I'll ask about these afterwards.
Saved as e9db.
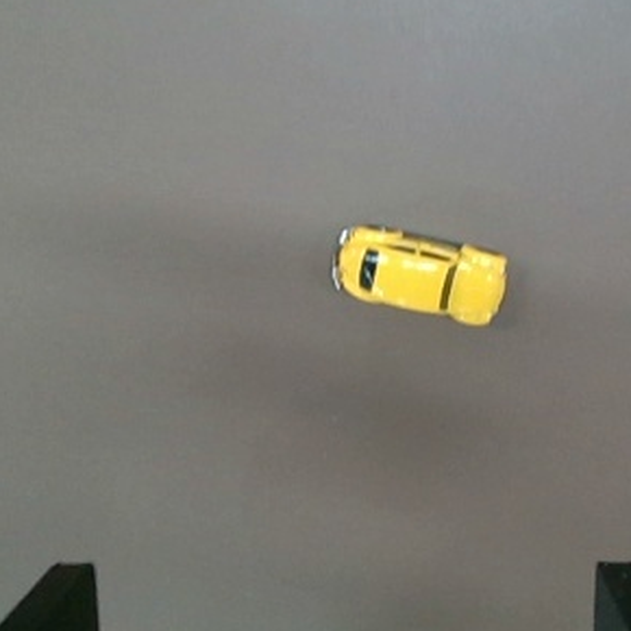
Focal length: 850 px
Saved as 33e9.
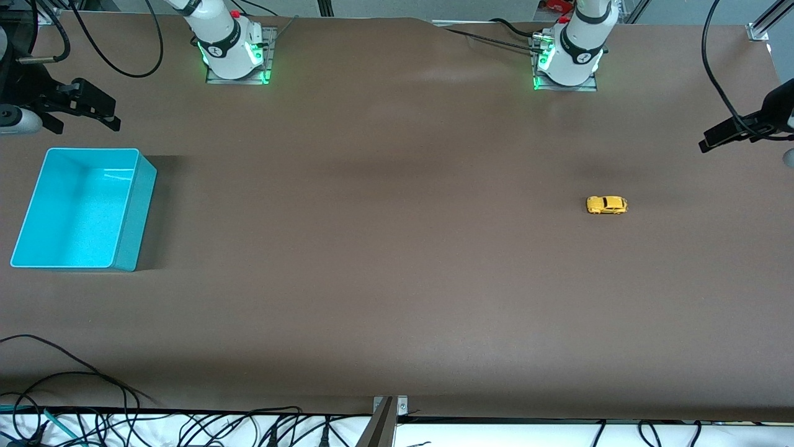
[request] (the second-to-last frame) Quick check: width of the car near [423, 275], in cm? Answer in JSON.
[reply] {"result_cm": 5}
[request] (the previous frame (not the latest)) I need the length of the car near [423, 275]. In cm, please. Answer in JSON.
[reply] {"result_cm": 11}
